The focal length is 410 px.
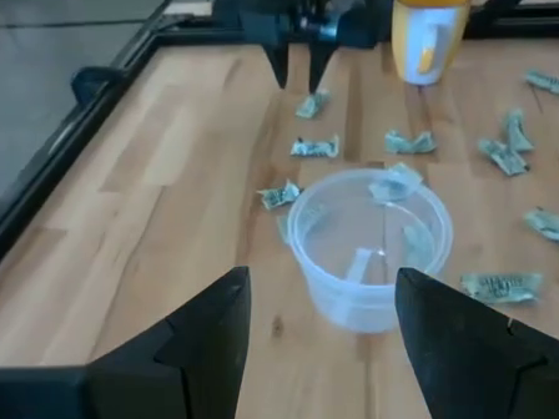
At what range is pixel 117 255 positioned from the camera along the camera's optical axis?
0.378m

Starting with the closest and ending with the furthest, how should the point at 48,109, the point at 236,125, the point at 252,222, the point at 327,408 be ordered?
1. the point at 327,408
2. the point at 252,222
3. the point at 236,125
4. the point at 48,109

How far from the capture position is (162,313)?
1.084 feet

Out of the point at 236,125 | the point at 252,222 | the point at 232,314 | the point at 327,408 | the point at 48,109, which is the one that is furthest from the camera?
the point at 48,109

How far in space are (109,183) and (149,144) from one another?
72 millimetres

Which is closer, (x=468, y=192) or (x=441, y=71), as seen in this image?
(x=468, y=192)

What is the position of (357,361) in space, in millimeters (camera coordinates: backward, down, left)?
(-286, 109, -56)

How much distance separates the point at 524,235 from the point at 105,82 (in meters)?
0.544

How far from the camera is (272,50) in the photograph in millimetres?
451

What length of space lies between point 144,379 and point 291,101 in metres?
0.502

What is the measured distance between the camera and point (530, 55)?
54.0 centimetres

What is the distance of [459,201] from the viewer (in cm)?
37.8

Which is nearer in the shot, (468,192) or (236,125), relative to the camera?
(468,192)

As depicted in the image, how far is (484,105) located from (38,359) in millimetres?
519

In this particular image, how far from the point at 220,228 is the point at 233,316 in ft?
1.010

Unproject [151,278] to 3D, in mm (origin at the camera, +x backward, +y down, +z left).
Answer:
(-355, 61, 112)

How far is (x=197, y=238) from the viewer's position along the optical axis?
381 mm

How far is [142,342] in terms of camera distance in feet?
0.216

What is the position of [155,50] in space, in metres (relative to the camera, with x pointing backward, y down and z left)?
(-0.657, -0.256, 0.200)

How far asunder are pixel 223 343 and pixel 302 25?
36.2 centimetres

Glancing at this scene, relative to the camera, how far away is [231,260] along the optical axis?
1.181ft

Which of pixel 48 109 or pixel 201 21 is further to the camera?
pixel 48 109

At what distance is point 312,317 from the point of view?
1.029 ft
